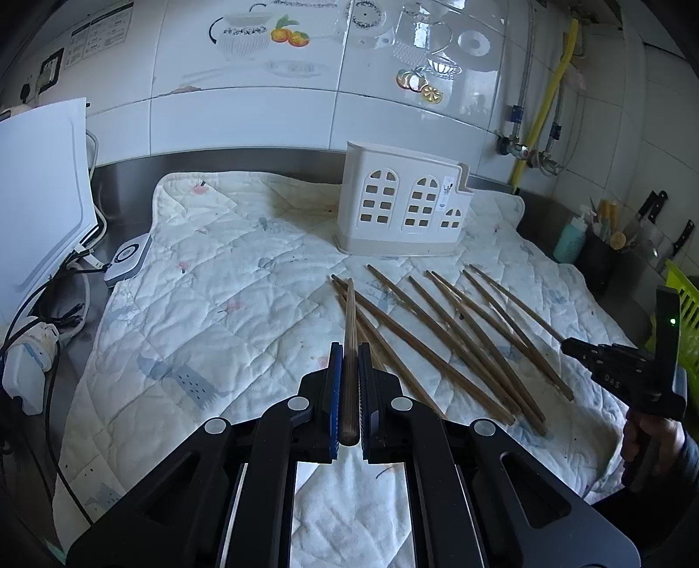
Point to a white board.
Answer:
(39, 188)

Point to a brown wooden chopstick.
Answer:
[350, 332]

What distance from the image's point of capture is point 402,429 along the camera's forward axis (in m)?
0.068

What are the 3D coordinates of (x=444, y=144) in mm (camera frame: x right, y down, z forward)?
(187, -278, 471)

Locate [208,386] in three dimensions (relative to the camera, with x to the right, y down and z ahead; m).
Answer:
(-0.106, 0.077, 0.168)

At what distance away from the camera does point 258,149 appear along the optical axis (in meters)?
0.383

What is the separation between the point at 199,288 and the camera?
0.835ft

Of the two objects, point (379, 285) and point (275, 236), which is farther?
point (275, 236)

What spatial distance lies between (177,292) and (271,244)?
5.72 inches

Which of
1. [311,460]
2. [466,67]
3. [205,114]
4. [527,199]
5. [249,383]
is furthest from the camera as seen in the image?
[527,199]

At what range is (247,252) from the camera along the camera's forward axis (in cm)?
32.3

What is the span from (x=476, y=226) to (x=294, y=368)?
0.509 m

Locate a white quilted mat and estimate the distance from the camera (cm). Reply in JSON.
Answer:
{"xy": [219, 306], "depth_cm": 23.9}

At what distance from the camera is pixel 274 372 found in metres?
0.192

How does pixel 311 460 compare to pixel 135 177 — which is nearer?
pixel 311 460

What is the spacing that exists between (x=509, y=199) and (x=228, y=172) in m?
0.591

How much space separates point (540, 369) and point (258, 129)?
52.3cm

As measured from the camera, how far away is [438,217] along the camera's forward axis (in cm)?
36.1

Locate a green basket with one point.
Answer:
(686, 302)

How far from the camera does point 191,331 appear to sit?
0.206 metres

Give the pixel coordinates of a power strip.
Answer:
(26, 367)

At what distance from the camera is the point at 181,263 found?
0.282 m
